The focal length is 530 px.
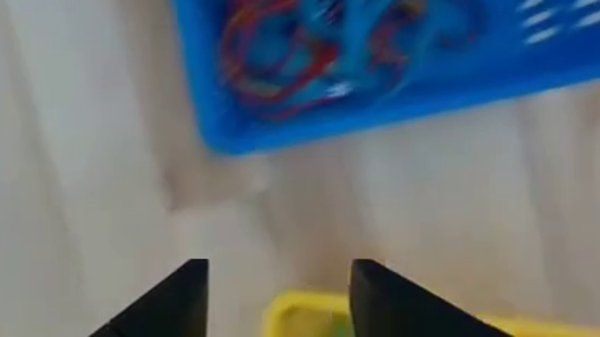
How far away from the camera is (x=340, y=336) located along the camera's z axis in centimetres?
22.7

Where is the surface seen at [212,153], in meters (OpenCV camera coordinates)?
(-0.038, -0.006, 0.220)

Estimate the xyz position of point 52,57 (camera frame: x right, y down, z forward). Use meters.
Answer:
(-0.102, -0.046, 0.208)

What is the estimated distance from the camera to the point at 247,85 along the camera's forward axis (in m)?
0.22

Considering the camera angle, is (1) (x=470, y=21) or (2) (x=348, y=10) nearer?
(2) (x=348, y=10)

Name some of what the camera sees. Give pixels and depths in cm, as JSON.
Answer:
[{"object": "blue bin", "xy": [408, 7], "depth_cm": 22.3}]

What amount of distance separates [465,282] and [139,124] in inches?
6.19

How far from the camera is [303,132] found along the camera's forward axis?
0.553 feet

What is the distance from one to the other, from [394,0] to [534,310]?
5.81 inches

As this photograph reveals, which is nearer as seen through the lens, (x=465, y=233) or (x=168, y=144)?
(x=168, y=144)

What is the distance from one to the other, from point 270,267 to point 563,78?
127 mm

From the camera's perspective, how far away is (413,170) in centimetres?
23.5

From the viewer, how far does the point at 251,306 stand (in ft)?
0.73

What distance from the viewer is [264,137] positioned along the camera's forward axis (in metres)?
0.17

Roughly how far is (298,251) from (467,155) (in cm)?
8.4

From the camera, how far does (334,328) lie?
22.7 centimetres

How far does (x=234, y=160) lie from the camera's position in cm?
22.2
